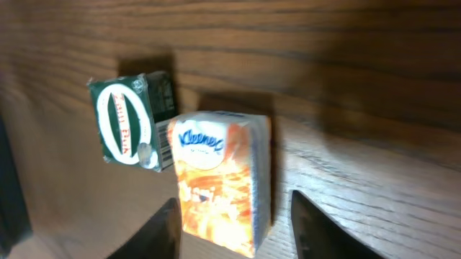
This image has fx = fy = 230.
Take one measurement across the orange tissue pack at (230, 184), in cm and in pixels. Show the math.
Physical size ≈ 5.1 cm
Opposite edges: (178, 185), (269, 184)
Size in pixels = √((269 − 178)² + (185 − 184)²) = 91 px
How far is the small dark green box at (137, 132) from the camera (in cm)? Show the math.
Physical size ≈ 6.0 cm
Opposite edges: (129, 76), (142, 167)
Size in pixels = √((142 − 129)² + (167 − 76)²) = 92 px
Distance from the camera = focal length × physical size / size in pixels = 230 × 6.0 / 92 = 15.0 cm
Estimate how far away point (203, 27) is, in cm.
13.7
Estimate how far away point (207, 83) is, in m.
0.145
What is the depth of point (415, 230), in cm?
10.4
